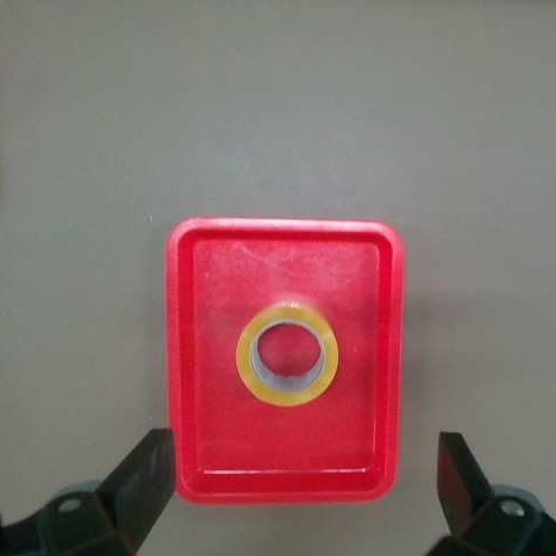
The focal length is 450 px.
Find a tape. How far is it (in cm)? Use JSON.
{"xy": [273, 388], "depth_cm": 49.4}
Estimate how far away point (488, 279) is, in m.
0.551
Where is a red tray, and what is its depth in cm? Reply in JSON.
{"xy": [246, 448], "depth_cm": 55.0}
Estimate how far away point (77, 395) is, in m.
0.530
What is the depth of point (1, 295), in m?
0.514
